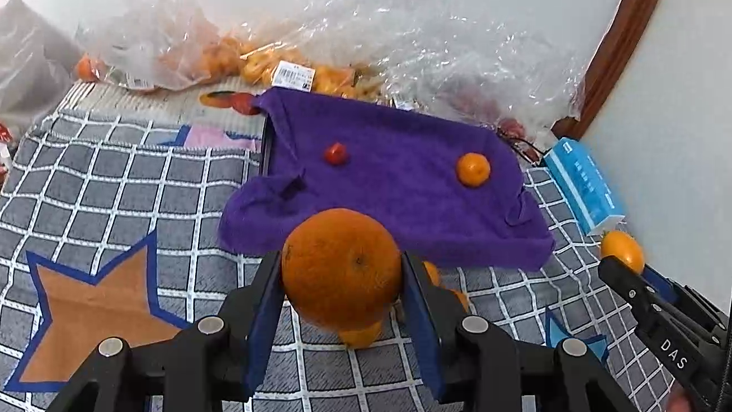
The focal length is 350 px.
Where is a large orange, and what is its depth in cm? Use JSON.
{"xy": [339, 259], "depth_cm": 10.1}
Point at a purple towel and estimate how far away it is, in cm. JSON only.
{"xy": [398, 178], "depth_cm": 39.2}
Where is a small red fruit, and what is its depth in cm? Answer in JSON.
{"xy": [336, 155], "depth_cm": 36.6}
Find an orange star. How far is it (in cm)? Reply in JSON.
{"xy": [116, 302], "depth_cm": 20.3}
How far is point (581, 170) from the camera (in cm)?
43.3
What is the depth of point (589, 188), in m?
0.417
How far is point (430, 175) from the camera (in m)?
0.411
